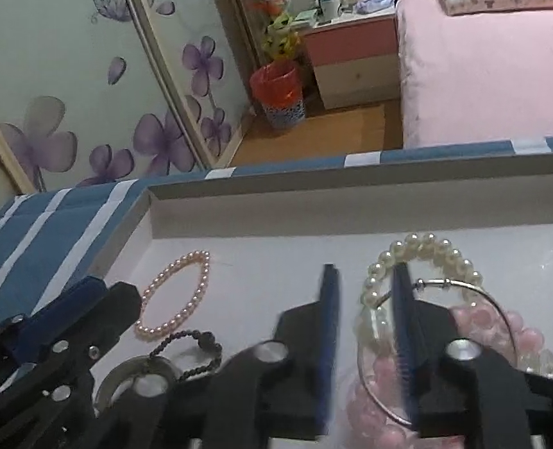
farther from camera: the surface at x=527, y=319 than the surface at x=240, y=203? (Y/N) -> N.
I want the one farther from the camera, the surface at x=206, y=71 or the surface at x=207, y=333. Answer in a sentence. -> The surface at x=206, y=71 is further away.
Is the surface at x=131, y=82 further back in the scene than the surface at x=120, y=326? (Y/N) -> Y.
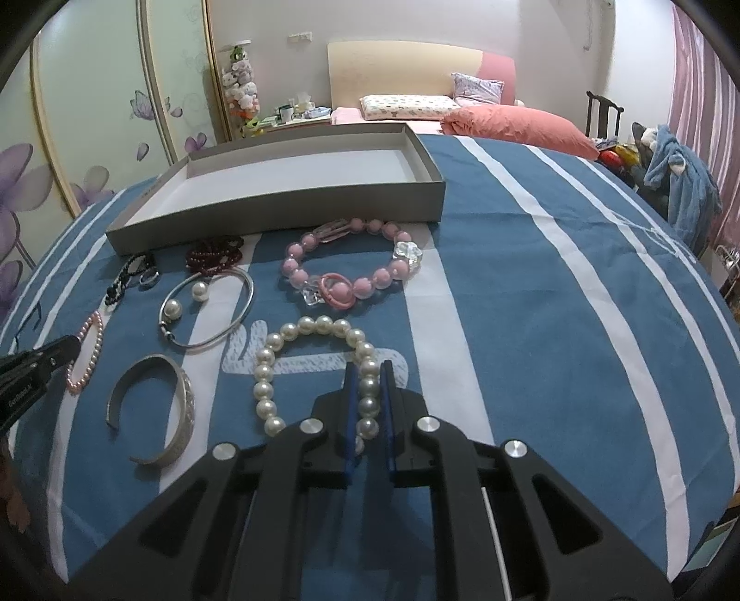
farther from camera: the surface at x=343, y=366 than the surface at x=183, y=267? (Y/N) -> N.
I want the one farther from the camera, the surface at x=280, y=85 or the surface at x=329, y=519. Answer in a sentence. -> The surface at x=280, y=85 is further away.
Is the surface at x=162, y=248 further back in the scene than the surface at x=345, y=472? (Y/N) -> Y.
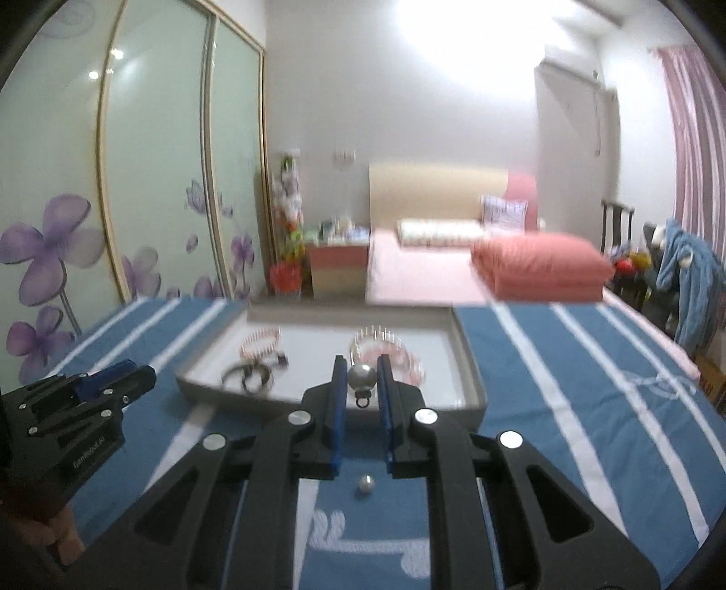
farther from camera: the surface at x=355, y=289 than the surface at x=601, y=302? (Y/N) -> Y.
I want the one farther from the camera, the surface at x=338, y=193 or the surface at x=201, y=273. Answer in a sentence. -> The surface at x=338, y=193 is further away.
